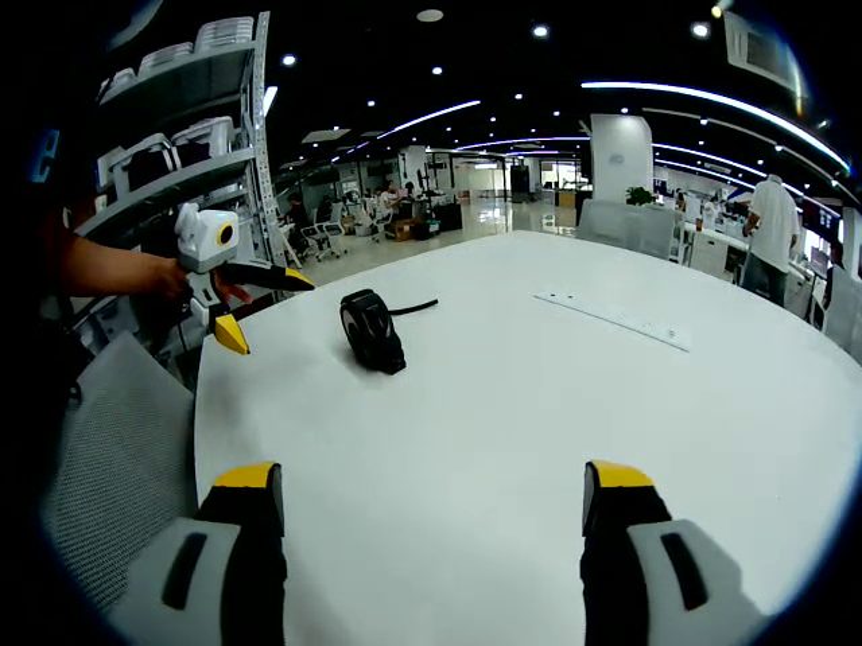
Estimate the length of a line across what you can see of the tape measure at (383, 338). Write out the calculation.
True size: about 7.7 cm
Edges: (379, 369), (388, 307)
Apparent size = sqrt((388 - 379)^2 + (369 - 307)^2) = 63 px
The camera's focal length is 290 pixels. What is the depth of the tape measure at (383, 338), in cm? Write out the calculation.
Distance from the camera = focal length * true size / apparent size = 290 * 7.7 / 63 = 35.4 cm
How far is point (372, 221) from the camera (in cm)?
498.7
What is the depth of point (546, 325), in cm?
40.6
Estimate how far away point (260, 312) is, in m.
0.570
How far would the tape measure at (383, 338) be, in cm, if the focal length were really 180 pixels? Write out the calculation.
Distance from the camera = focal length * true size / apparent size = 180 * 7.7 / 63 = 22.0 cm
